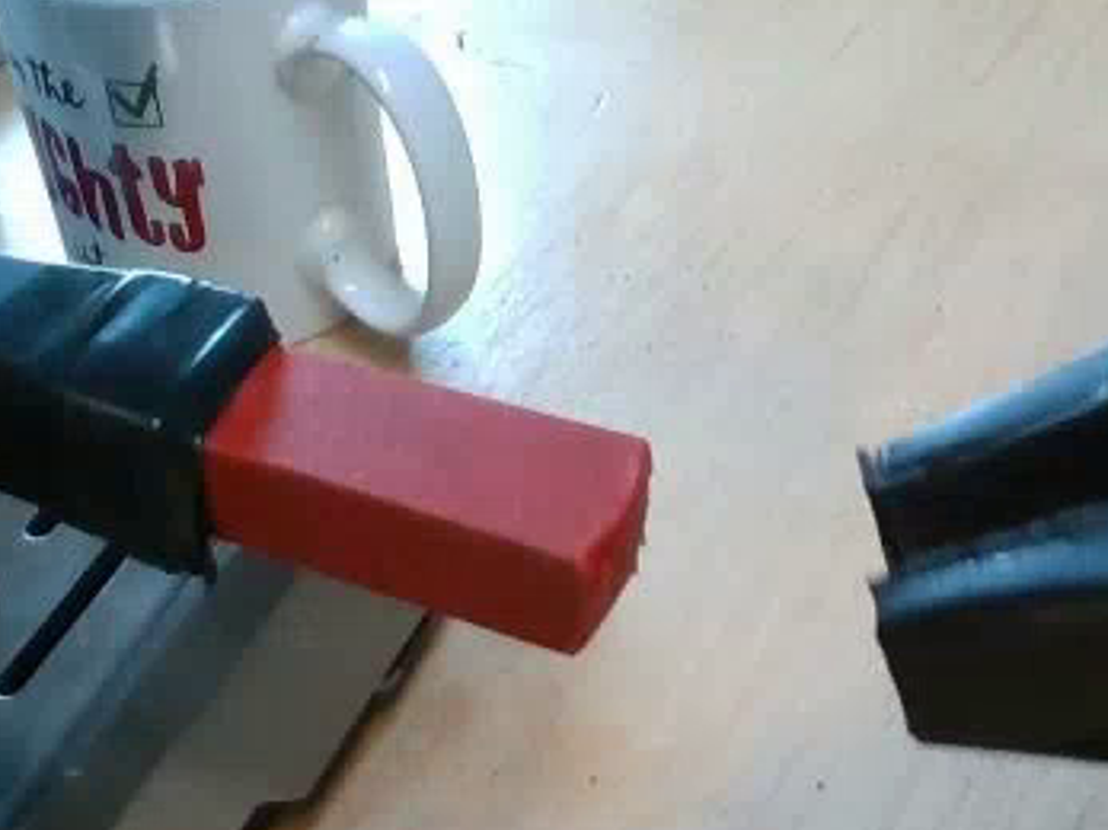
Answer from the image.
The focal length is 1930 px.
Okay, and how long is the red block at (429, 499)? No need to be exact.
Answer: Approx. 0.05 m.
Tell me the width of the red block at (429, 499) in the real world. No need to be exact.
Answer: Approx. 0.02 m.
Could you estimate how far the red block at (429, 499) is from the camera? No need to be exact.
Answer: Approx. 0.20 m.
